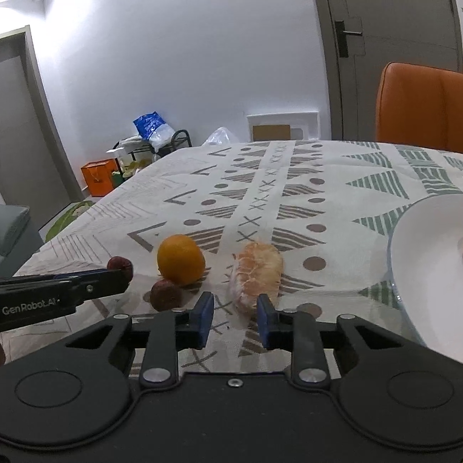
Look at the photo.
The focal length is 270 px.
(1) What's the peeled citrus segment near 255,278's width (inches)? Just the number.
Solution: 1.4
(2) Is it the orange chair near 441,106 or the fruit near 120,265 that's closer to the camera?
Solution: fruit
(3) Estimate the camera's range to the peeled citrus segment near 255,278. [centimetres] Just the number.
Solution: 18.2
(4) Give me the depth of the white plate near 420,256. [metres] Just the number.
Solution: 0.162
